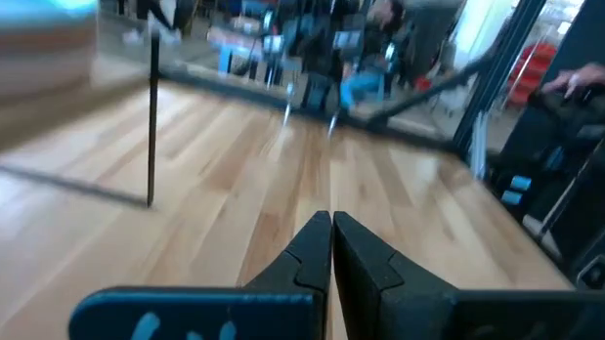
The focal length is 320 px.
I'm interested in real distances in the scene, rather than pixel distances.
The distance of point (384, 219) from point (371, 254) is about 37.4 centimeters.
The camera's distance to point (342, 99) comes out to 74.3 centimeters.
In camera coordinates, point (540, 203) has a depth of 78.2 centimeters.
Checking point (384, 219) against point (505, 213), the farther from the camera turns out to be point (505, 213).
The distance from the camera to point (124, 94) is 60.5 centimeters.
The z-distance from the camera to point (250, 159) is 49.1 centimeters.
